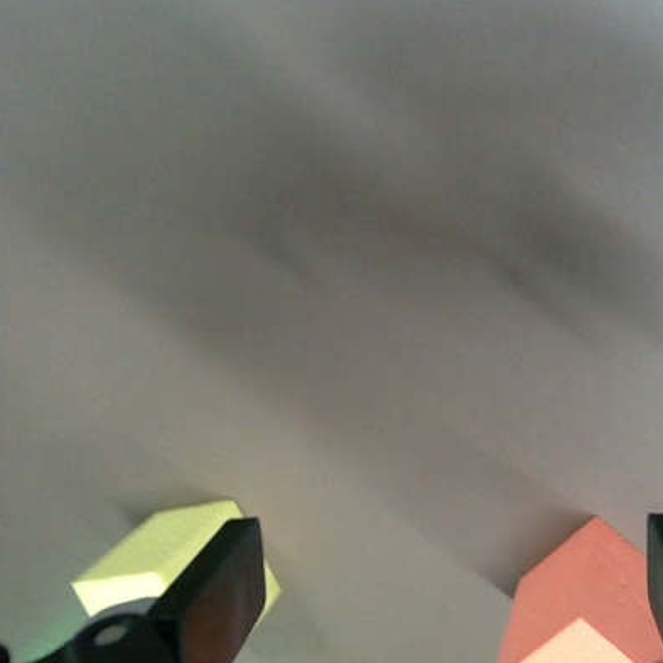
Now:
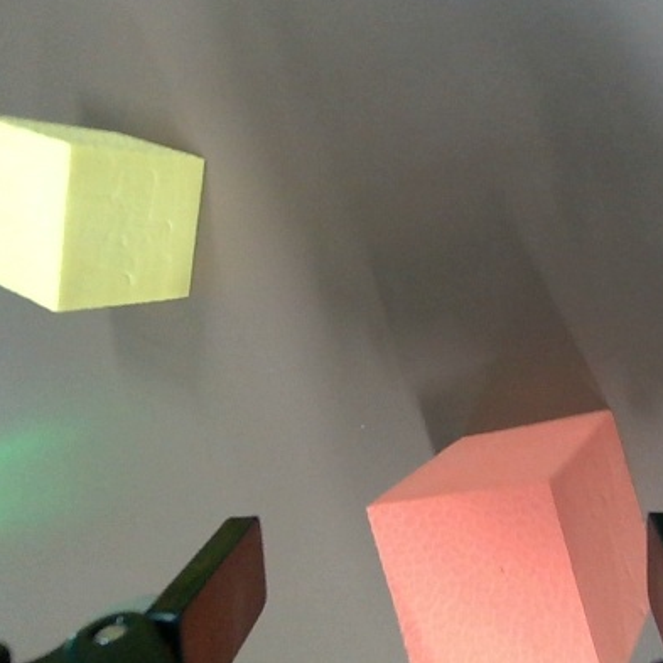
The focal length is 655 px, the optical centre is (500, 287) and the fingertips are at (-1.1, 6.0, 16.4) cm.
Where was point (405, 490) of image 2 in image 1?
[507, 655]
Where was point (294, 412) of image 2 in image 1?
[402, 624]
